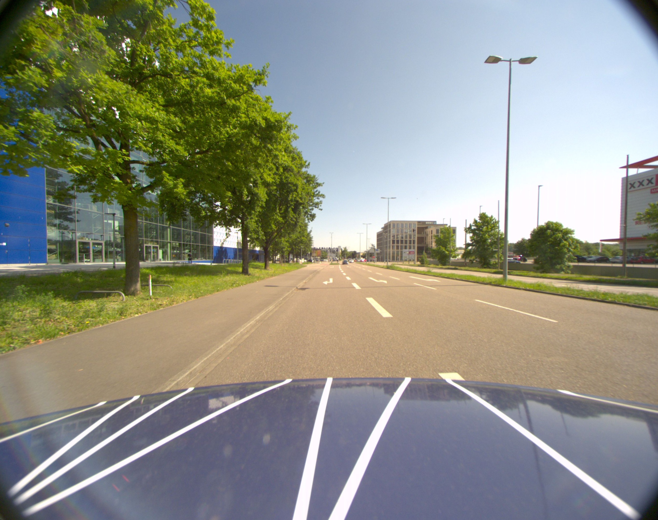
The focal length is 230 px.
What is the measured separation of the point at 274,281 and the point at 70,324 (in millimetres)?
11417

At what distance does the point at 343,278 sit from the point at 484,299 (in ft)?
42.3

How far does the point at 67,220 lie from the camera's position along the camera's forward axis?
103 ft

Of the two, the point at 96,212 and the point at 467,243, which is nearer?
the point at 96,212

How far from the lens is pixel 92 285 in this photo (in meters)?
9.91

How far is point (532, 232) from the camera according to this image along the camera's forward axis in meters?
31.3

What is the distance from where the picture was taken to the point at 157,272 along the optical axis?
595 inches

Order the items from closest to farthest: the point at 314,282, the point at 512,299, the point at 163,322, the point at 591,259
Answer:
the point at 163,322, the point at 512,299, the point at 314,282, the point at 591,259

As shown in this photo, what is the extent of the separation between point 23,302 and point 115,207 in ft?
12.1

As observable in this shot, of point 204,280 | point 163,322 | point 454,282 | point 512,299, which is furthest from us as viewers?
point 454,282

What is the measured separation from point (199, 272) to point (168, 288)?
25.3 feet

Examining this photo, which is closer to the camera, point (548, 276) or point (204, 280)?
point (204, 280)

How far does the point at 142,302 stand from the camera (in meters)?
8.02

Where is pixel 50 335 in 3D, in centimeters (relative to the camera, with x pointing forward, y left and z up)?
(453, 549, -142)

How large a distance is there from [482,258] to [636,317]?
4495cm

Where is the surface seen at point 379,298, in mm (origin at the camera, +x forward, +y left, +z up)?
(9771, -2088, -1520)

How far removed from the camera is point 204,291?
10268 mm

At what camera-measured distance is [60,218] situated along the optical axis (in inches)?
1127

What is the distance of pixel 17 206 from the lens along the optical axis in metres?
17.3

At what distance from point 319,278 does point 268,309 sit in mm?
13524

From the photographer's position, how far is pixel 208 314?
6.81 metres

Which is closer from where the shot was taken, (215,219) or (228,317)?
(228,317)

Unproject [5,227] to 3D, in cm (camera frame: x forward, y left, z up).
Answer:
(1666, 2341, 250)
